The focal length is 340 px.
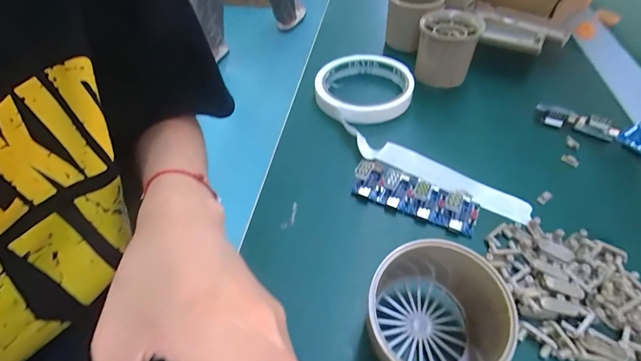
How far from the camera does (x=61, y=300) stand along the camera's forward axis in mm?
240

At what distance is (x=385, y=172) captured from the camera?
25.1 centimetres

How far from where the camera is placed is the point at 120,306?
148mm

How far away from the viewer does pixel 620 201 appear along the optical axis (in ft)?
1.062

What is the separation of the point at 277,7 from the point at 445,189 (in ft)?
5.276

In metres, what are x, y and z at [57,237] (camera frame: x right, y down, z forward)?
(-0.174, 0.037, 0.224)

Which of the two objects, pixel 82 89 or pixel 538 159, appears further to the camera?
pixel 538 159

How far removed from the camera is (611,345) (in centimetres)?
17.1

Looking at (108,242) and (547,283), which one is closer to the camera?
(547,283)

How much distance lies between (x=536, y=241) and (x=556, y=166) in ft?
0.550

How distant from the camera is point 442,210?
23.0cm

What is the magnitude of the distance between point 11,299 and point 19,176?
79 mm

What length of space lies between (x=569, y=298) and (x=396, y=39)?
0.943 feet

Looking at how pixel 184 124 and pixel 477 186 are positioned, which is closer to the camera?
pixel 477 186

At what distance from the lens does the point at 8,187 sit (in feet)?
0.629

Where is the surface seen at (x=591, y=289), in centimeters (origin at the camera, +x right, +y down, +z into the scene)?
(15.2, 6.1, 19.0)

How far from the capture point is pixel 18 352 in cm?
22.1

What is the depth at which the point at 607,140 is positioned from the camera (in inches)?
10.97

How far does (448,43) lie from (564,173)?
0.589ft

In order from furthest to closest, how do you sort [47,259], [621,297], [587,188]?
[587,188], [47,259], [621,297]

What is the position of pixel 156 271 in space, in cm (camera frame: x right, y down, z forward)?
(-7.3, 4.0, 15.0)

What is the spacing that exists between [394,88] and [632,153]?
20.1cm

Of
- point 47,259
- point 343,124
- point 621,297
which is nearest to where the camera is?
point 621,297
